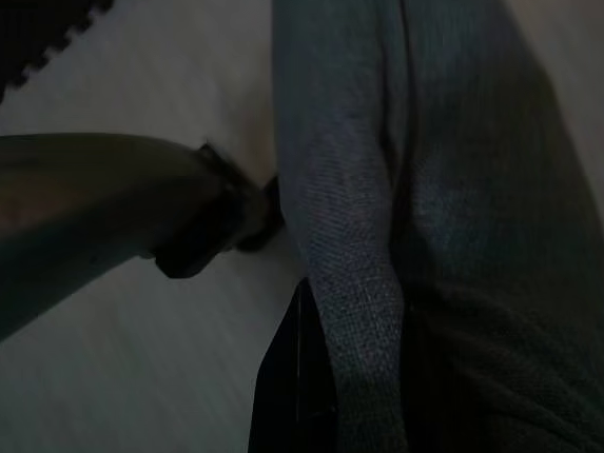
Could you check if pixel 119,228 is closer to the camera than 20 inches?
yes

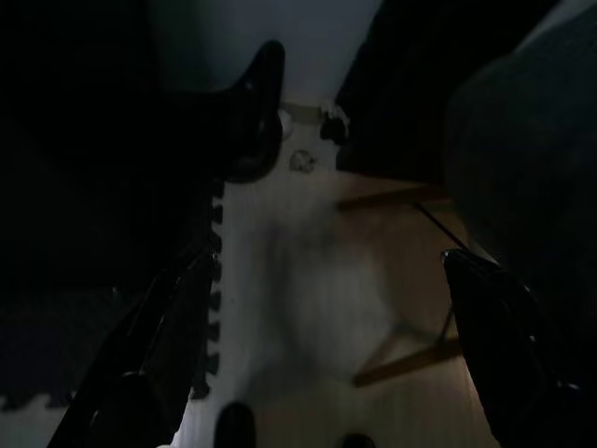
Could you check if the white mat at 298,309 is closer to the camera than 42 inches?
yes

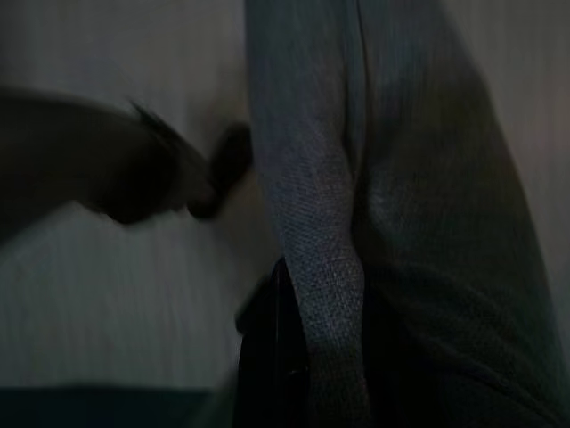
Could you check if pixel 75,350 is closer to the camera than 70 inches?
yes

